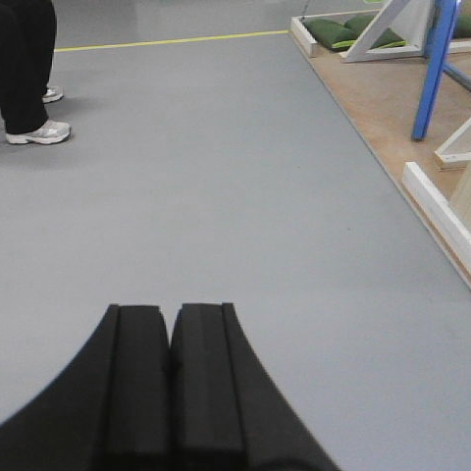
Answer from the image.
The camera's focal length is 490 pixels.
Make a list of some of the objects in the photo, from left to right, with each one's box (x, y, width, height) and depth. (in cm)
1. white sneaker: [6, 120, 66, 24], 214.9 cm
2. white sneaker: [42, 86, 22, 18], 255.0 cm
3. green sandbag: [304, 19, 54, 33], 272.7 cm
4. green sandbag: [343, 15, 63, 34], 287.6 cm
5. blue metal post: [412, 0, 49, 140], 157.7 cm

